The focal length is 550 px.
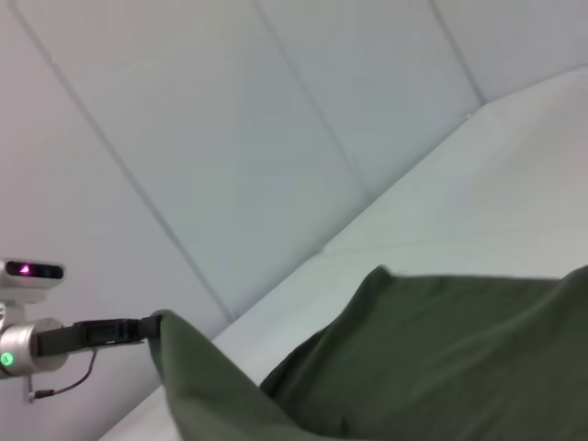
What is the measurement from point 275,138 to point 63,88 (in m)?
0.381

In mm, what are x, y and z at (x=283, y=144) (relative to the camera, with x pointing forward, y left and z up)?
(1092, 32, 156)

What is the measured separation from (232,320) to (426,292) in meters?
0.485

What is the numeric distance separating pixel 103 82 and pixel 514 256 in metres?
0.705

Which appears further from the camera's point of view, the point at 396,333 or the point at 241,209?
the point at 241,209

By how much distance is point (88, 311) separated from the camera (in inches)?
35.62

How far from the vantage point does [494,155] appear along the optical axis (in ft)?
3.079

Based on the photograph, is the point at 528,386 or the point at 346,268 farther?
the point at 346,268

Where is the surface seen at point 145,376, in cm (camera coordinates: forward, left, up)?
(93.8, 25.7, -25.5)

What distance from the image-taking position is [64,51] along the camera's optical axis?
91.0 cm

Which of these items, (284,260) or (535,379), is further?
(284,260)

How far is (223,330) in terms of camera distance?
100.7cm

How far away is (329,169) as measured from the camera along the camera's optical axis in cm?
113.8

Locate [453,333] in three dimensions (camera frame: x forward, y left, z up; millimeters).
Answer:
(523, -144, -102)

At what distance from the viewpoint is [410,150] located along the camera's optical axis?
122.9 centimetres

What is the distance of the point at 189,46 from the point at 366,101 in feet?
1.264

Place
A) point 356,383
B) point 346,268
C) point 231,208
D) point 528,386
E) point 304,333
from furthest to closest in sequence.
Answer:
1. point 231,208
2. point 346,268
3. point 304,333
4. point 356,383
5. point 528,386

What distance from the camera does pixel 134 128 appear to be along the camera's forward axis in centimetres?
95.7

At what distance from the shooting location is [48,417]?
0.866 m

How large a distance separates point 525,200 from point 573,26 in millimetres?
560

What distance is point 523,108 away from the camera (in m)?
1.088

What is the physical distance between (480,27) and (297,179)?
1.722ft

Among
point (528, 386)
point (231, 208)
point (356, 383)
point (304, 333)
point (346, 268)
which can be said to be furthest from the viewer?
point (231, 208)
